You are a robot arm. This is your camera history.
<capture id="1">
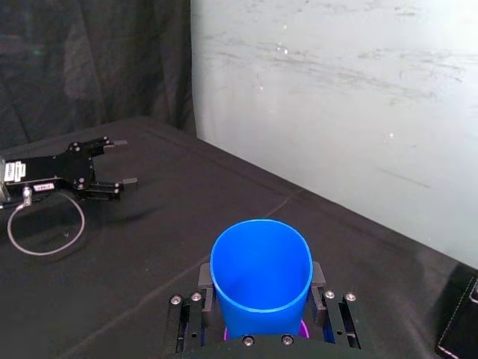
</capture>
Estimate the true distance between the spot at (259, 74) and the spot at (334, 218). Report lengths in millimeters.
568 millimeters
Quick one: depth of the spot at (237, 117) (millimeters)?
1018 millimeters
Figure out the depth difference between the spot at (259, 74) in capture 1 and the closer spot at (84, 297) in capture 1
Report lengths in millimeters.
533 millimeters
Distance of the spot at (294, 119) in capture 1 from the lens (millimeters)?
842 millimeters
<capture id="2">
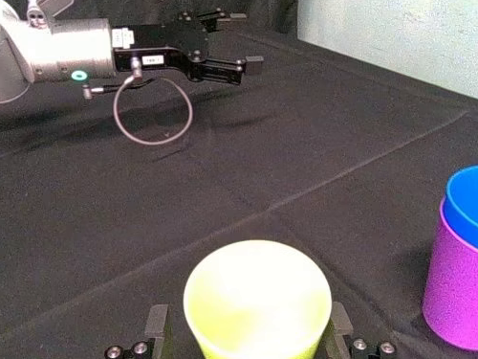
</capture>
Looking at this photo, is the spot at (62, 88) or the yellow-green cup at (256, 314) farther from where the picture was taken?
the spot at (62, 88)
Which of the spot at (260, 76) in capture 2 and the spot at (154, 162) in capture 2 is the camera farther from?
the spot at (260, 76) in capture 2
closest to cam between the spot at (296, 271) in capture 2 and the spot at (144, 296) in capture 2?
the spot at (296, 271) in capture 2
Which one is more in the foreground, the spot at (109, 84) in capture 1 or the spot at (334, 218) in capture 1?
the spot at (334, 218) in capture 1
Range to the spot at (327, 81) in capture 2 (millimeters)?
560 millimeters
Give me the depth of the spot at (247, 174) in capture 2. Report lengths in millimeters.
381 millimeters
